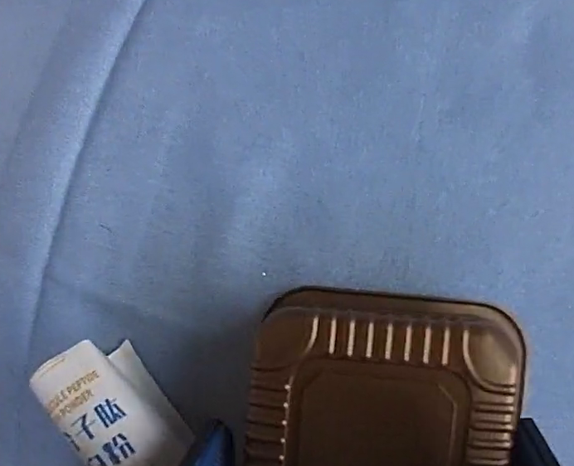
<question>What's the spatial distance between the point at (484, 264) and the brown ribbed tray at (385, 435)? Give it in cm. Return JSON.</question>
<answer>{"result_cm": 5.3}</answer>
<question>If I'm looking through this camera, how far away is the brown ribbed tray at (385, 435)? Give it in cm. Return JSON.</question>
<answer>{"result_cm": 9.4}</answer>
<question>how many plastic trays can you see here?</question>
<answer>there is one plastic tray.</answer>
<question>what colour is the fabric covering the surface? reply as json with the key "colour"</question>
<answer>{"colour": "blue"}</answer>
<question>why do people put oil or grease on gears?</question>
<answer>it cuts down friction and wear so the gears run smoothly and last longer.</answer>
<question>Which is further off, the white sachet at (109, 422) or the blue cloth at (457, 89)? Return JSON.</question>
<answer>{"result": "blue cloth"}</answer>
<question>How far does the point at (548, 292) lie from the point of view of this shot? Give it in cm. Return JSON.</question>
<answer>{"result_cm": 11.6}</answer>
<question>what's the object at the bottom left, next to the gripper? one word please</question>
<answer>packet</answer>
